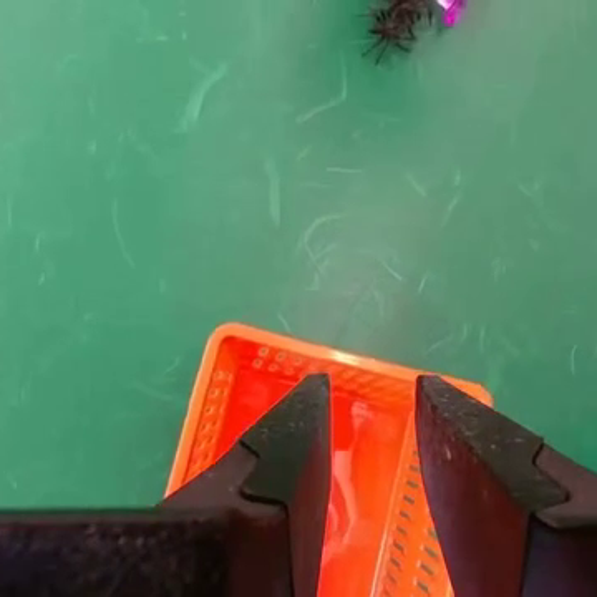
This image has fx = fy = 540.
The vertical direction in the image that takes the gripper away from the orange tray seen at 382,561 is up.
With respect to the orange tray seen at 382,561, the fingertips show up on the left side of the frame.
